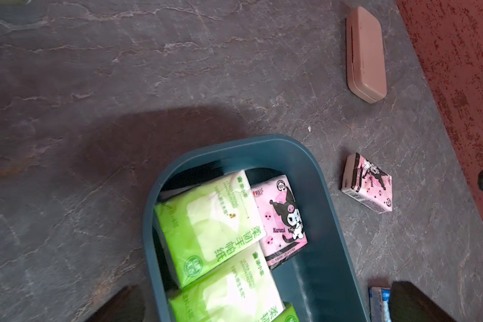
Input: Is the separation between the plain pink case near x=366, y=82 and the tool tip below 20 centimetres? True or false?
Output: false
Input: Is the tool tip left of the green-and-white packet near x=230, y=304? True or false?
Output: false
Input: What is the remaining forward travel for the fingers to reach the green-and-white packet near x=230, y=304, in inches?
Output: 2.0
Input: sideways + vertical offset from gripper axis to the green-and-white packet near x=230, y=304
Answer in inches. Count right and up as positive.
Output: (-1.0, -3.2)
